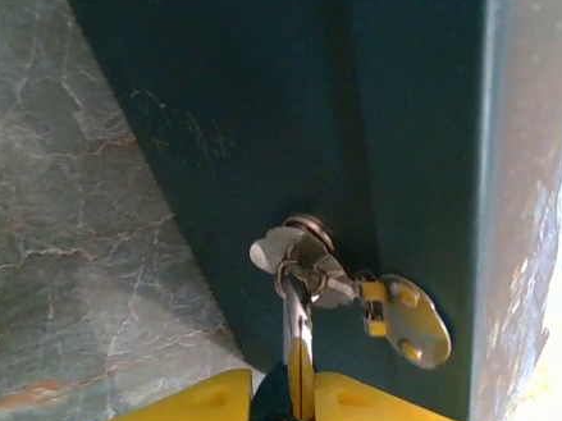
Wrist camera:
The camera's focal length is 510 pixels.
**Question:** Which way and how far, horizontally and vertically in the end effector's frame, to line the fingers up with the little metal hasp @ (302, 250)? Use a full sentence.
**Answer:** The in-plane displacement from the gripper axis to the little metal hasp @ (302, 250) amounts to 0.3 cm right and 2.8 cm up.

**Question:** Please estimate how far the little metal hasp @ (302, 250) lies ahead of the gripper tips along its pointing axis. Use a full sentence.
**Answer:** Along the gripper's pointing direction, the little metal hasp @ (302, 250) lies ahead of the fingertips by 0.7 cm.

